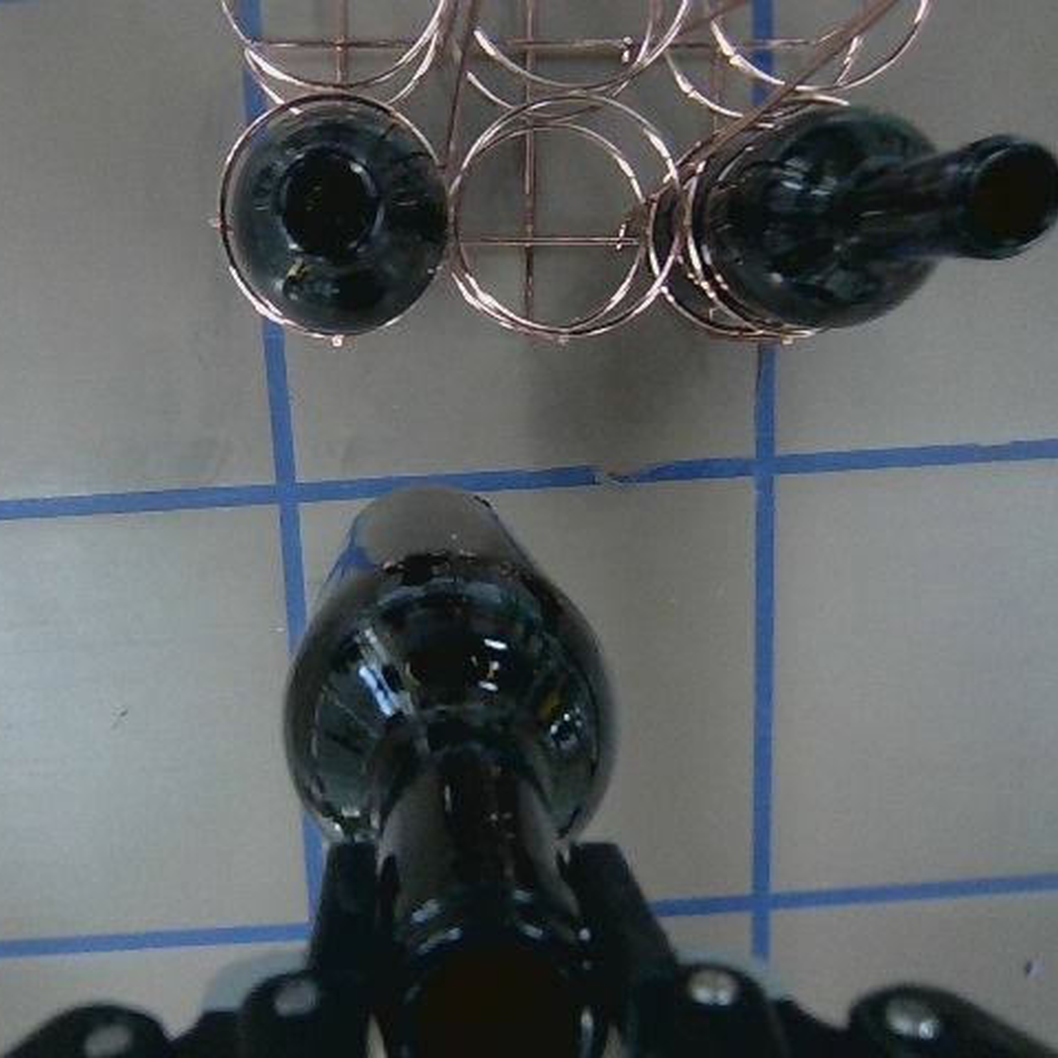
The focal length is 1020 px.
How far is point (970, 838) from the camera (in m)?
0.545
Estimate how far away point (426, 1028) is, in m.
0.117
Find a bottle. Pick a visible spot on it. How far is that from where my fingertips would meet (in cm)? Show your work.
Where the fingertips would meet: at (474, 905), depth ≈ 16.0 cm
Bottle: at (336, 192), depth ≈ 23.7 cm
Ahead = object depth - fingertip depth = 23.7 - 16.0 = 7.7 cm
Right of the fingertips ≈ -2.7 cm
Down from the fingertips ≈ -13.7 cm
Straight-line distance = √(ahead² + right² + down²) = √(7.7² + (-2.7)² + (-13.7)²) = 15.9 cm
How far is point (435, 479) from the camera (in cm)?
50.4
